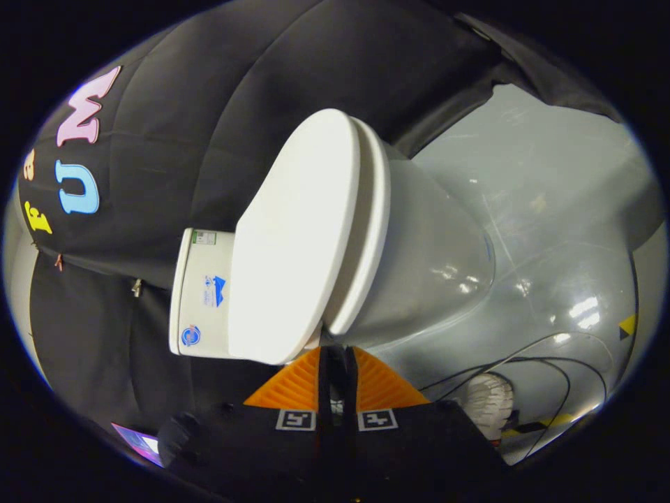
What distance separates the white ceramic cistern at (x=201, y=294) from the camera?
45.4cm
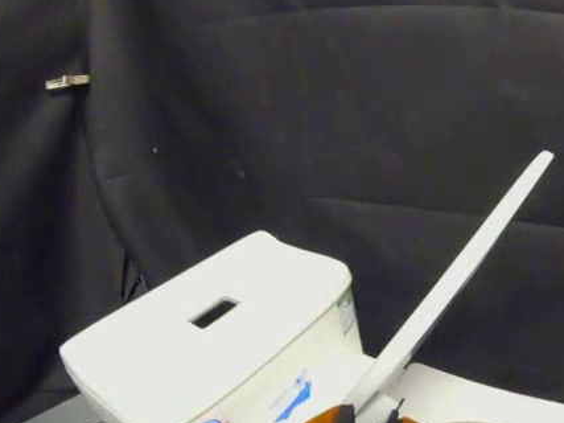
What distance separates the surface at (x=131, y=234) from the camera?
118.9cm
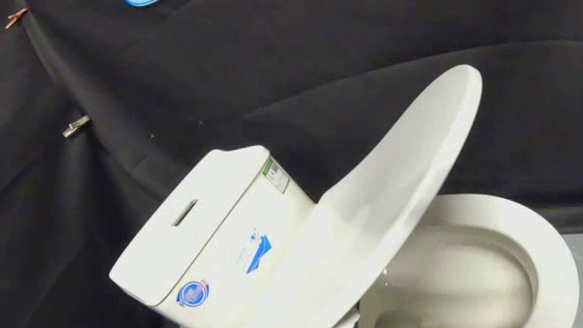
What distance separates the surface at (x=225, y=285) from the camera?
46.6cm
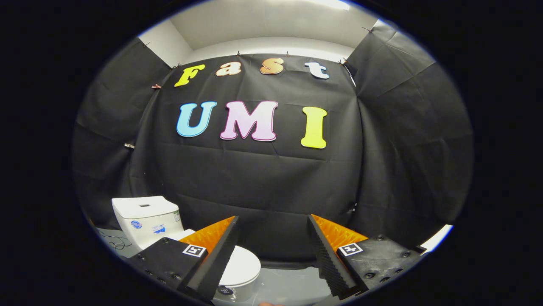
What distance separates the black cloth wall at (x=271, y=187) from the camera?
78.7cm
